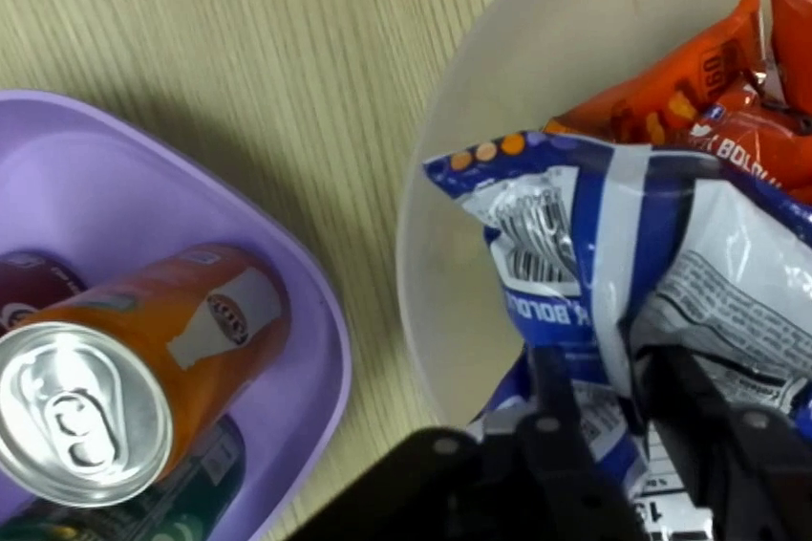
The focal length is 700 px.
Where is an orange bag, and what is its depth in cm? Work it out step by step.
Location: (649, 106)
Endpoints: (653, 66), (690, 123)
Size in pixels = √((690 − 653)² + (123 − 66)²) = 68 px
Actual size ≈ 1.9 cm
Distance from the camera = focal length × actual size ÷ size in pixels = 700 × 1.9 ÷ 68 = 19.6 cm
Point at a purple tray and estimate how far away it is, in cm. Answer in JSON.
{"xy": [29, 173], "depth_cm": 27.6}
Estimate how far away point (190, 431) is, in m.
0.198
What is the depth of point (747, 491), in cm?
10.5
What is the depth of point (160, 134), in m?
0.271
